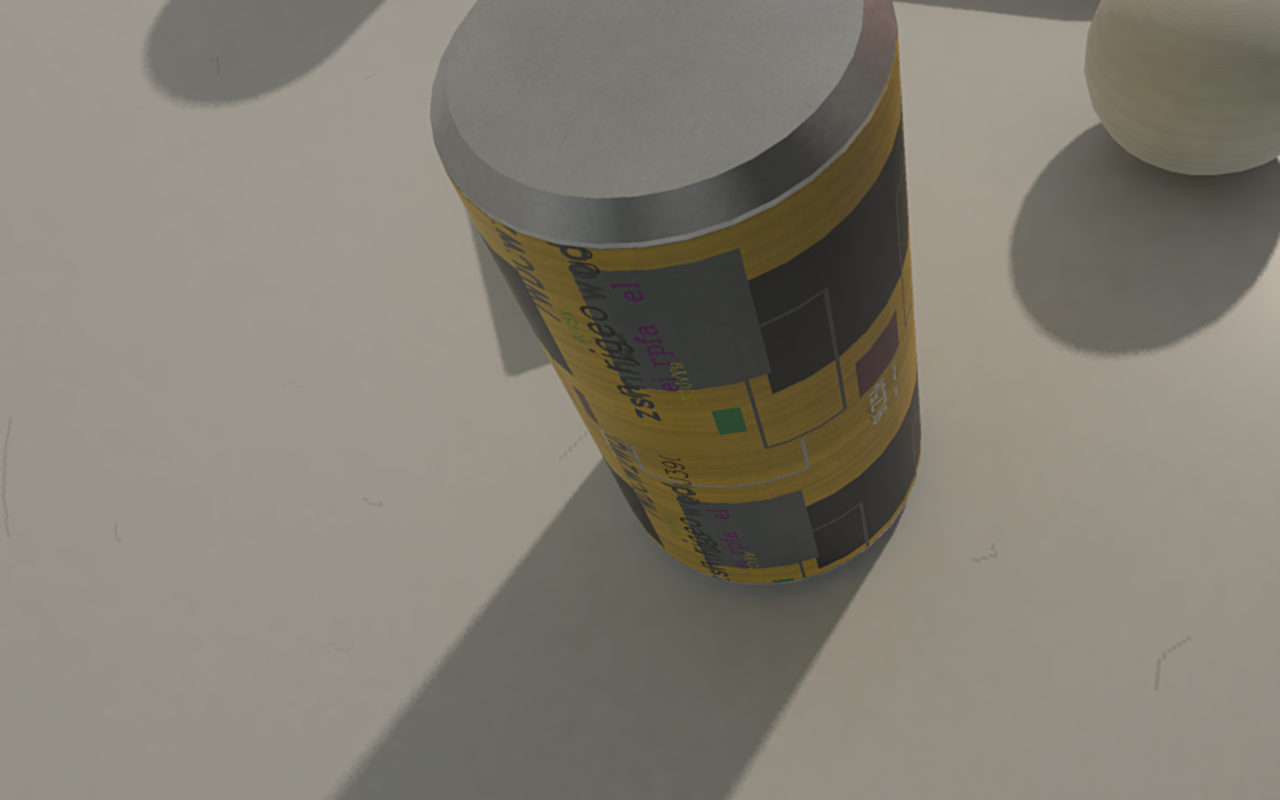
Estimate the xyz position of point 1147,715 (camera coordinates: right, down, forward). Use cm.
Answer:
(9.3, 5.8, 21.3)

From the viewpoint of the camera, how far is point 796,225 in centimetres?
14.8

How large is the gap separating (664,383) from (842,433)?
0.128ft

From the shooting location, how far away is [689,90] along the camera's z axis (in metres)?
0.15

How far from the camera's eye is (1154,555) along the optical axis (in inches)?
8.95

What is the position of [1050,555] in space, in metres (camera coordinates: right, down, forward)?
(0.082, 0.031, 0.232)

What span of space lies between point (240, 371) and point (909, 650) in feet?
0.61

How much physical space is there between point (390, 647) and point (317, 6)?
0.23 m

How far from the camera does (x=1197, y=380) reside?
0.800 feet

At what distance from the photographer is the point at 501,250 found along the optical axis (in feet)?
0.53

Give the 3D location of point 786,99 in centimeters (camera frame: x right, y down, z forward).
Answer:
(1.8, -3.8, 14.5)

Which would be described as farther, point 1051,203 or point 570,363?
point 1051,203

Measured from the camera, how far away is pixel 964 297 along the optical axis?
268mm

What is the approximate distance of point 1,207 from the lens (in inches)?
14.47

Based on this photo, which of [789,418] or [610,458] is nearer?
[789,418]

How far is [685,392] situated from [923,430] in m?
0.10

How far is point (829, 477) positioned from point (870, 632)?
45 millimetres

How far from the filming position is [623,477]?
22.0cm

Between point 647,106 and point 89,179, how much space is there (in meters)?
0.28

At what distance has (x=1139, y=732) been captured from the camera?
0.21 meters

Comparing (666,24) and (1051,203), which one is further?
(1051,203)

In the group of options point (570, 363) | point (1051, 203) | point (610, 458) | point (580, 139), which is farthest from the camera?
point (1051, 203)

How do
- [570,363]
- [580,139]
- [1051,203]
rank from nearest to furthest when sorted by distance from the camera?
[580,139], [570,363], [1051,203]
